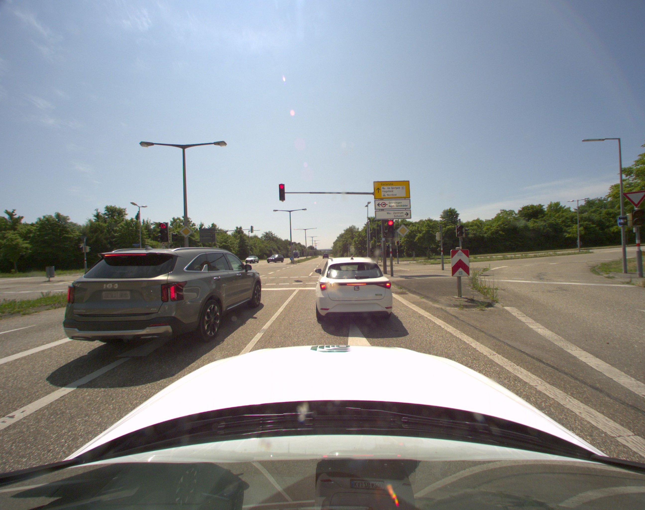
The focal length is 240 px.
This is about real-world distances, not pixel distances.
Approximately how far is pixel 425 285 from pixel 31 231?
65.3 meters

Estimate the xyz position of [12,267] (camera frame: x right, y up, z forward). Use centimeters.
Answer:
(-5358, -226, 4114)

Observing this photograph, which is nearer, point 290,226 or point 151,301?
point 151,301

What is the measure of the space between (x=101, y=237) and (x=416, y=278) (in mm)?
57723

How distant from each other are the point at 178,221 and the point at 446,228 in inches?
2485

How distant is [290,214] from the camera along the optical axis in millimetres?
40742

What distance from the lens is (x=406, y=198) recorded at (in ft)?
56.3

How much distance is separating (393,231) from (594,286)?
28.6 feet

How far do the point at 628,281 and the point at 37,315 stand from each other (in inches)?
812

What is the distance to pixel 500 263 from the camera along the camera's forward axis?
23.8 m

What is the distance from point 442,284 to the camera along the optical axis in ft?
32.5

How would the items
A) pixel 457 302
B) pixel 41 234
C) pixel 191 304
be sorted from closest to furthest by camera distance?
pixel 191 304 < pixel 457 302 < pixel 41 234

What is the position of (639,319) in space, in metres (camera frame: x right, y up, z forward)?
(6.33, -1.31, 4.89)

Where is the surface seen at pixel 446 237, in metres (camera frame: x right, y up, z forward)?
(27.10, 3.64, 54.91)

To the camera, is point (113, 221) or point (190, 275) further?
point (113, 221)

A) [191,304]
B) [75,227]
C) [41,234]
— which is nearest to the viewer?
[191,304]

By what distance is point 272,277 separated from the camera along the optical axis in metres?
16.4

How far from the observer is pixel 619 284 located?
9.53m

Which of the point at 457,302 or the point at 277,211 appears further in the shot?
the point at 277,211

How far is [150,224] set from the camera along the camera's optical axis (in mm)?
55673

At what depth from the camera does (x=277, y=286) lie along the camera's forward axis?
1159 centimetres

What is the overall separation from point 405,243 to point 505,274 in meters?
42.4

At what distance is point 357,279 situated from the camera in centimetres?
495
